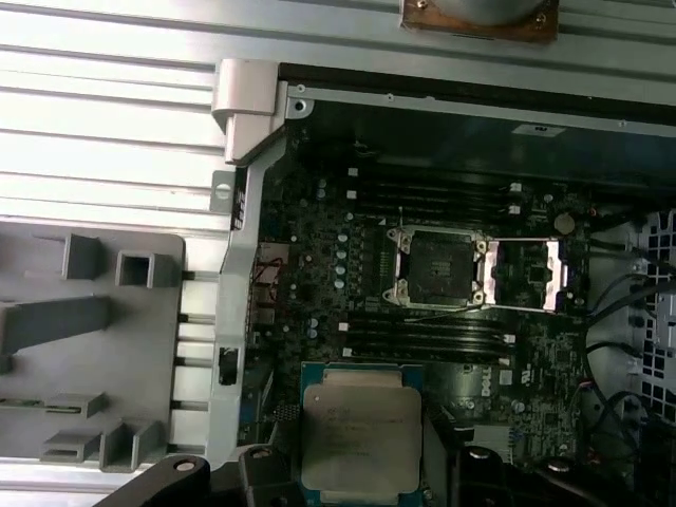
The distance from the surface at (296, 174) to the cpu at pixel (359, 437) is 27.3 cm.
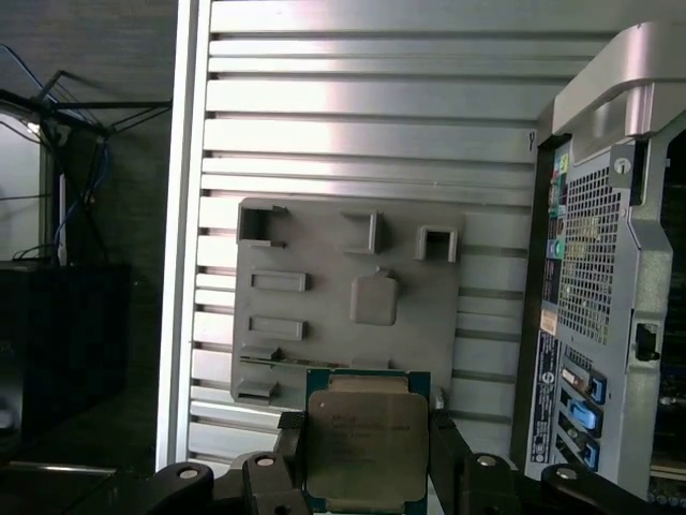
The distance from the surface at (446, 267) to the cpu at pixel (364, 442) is 27.2 cm.
